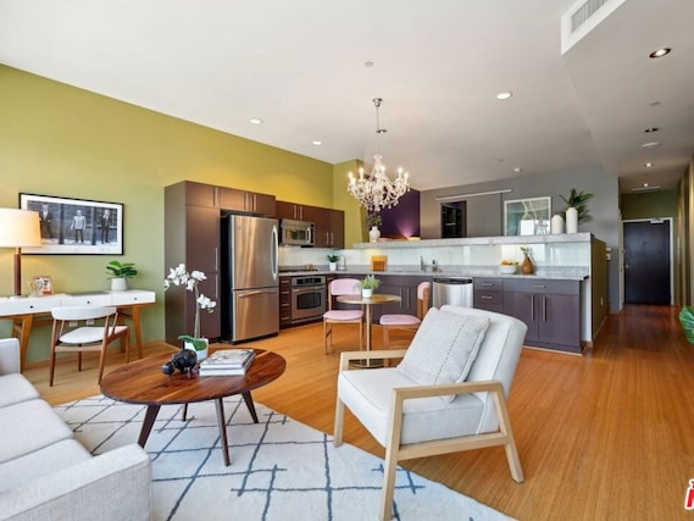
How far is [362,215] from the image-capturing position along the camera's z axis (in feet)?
22.1

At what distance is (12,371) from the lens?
228 centimetres

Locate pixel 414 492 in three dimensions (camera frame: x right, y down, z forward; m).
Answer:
(0.32, 1.10, 1.68)

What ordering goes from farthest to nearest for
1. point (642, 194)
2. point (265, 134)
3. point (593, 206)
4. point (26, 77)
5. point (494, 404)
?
point (642, 194)
point (593, 206)
point (265, 134)
point (26, 77)
point (494, 404)

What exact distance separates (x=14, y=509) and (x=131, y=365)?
60.3 inches

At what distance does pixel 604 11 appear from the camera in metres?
2.37

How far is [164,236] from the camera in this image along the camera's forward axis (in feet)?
15.3

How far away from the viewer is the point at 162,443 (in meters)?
2.15

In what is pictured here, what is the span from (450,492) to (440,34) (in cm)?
328

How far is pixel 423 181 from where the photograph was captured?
8326 millimetres

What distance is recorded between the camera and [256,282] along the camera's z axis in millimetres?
4927

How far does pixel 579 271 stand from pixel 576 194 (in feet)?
12.2

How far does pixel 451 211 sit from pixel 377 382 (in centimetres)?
795

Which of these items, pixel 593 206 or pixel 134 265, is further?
pixel 593 206

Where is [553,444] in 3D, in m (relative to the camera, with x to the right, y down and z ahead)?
(1.23, 1.10, 2.10)

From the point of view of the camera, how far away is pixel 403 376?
6.73 feet

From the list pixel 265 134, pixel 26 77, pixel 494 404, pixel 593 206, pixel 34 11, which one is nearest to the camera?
pixel 494 404

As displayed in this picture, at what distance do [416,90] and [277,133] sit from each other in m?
2.29

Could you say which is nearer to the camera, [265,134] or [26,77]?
[26,77]

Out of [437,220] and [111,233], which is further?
[437,220]

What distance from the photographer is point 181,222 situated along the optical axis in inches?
174

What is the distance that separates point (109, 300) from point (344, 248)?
13.2 ft

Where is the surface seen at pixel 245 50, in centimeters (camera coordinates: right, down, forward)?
(-92, -191, 325)
